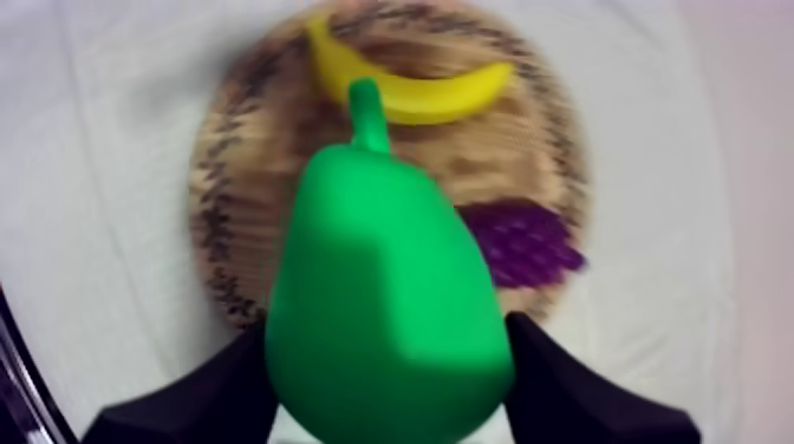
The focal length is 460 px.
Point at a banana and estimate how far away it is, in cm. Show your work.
Location: (414, 87)
Opposite edges: (313, 56), (489, 103)
Size in the image = √((489 − 313)² + (103 − 56)²) = 182 px
Physical size ≈ 12.3 cm
Distance from the camera = focal length × physical size / size in the image = 460 × 12.3 / 182 = 31.1 cm
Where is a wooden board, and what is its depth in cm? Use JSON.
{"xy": [219, 224], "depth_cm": 29.2}
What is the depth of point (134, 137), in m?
0.272
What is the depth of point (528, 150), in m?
0.346
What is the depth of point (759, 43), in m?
0.333
